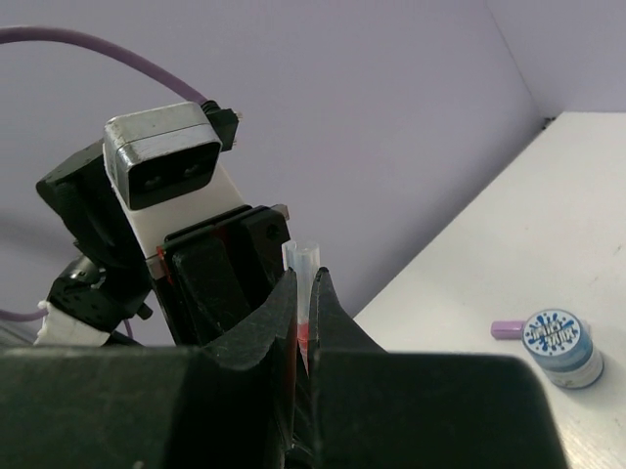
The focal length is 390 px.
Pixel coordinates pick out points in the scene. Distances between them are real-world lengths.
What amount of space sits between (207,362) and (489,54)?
881 mm

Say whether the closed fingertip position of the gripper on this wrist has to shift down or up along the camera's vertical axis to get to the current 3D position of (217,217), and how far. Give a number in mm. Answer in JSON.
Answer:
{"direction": "up", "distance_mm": 27}

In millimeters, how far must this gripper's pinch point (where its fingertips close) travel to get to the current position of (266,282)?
48

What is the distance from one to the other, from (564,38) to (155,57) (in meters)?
0.68

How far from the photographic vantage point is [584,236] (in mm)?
560

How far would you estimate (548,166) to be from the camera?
70.7 centimetres

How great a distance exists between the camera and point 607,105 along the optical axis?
69.0 centimetres

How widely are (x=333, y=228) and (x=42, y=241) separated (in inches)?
19.39

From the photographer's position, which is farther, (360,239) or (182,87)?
(360,239)

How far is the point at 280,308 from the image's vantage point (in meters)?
0.10

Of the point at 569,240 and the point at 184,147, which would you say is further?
the point at 569,240

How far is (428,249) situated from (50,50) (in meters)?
0.71

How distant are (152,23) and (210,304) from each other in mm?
562

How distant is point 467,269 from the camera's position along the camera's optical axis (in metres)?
0.67

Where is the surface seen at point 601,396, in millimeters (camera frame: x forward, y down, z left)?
(415, 180, -305)

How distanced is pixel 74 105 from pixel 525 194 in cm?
76.1

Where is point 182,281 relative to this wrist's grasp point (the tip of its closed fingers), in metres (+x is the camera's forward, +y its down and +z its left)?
(0.025, 0.004, 0.057)

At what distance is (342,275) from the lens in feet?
2.61

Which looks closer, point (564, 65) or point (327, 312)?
point (327, 312)

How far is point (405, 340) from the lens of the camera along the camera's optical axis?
2.138 ft

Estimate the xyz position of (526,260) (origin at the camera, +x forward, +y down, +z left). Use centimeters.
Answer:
(60.0, 4.5, -32.3)

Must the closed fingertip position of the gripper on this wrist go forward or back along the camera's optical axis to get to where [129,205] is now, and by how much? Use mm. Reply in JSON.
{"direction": "forward", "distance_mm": 23}

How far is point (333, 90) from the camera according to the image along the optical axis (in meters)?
0.68

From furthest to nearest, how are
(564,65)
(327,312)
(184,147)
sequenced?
(564,65)
(184,147)
(327,312)

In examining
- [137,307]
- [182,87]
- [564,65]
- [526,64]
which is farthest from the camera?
[526,64]

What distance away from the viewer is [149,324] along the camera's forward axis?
0.70 m

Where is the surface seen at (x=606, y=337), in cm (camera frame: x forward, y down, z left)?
(45.0, 12.6, -33.8)
